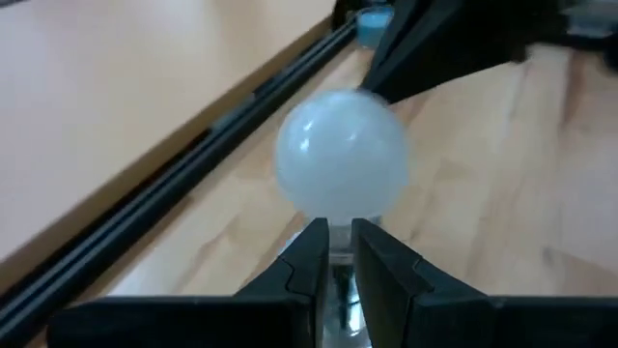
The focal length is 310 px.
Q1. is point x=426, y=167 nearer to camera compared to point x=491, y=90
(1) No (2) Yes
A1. (2)

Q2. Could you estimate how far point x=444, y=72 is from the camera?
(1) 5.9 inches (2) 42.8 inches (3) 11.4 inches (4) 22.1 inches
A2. (1)

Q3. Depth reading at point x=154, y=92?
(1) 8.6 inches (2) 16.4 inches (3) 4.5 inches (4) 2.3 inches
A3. (2)

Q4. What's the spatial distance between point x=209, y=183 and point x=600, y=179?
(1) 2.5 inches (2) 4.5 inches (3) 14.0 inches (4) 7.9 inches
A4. (3)

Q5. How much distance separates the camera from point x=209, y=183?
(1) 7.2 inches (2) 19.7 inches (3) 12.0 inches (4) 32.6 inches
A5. (3)

